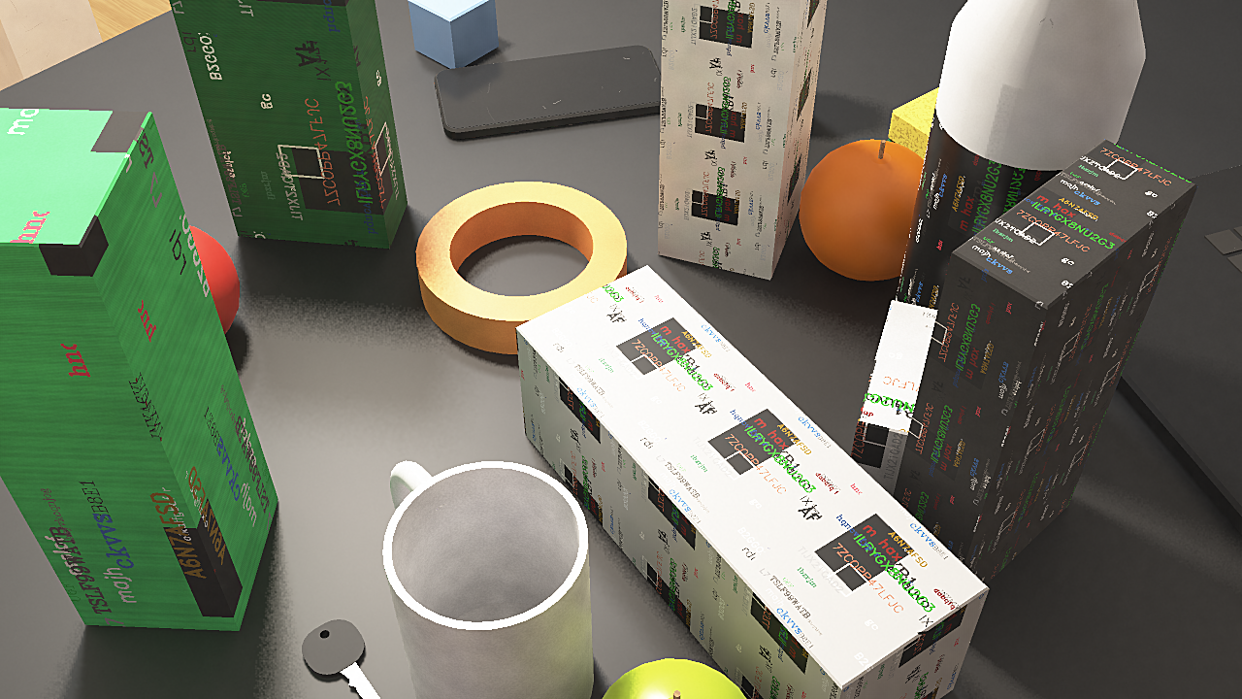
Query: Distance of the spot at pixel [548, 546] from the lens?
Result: Its depth is about 499 mm.
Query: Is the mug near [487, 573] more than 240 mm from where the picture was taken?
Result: Yes.
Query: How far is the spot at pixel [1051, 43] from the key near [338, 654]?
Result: Around 372 mm.
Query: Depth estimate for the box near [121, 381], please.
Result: I'd estimate 423 mm.
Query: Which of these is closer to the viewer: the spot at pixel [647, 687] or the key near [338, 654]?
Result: Looks like the spot at pixel [647, 687].
